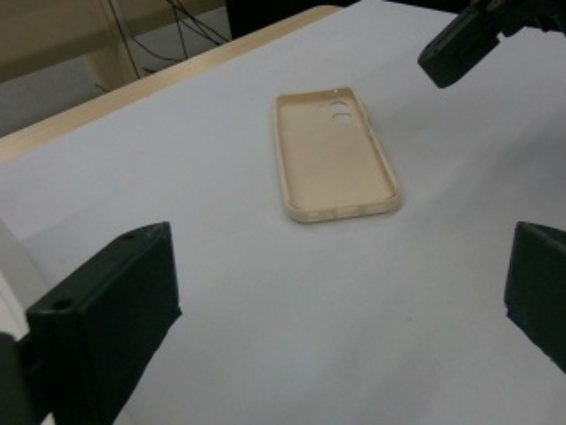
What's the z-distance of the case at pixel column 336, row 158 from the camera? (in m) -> About 0.31 meters.
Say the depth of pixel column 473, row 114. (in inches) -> Somewhere near 14 inches.
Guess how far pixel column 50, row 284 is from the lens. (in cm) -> It's about 25 centimeters away.
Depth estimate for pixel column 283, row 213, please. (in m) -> Close to 0.27 meters.
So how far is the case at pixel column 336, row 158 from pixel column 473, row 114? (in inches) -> Looks like 6 inches.
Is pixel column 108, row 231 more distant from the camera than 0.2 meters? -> Yep.
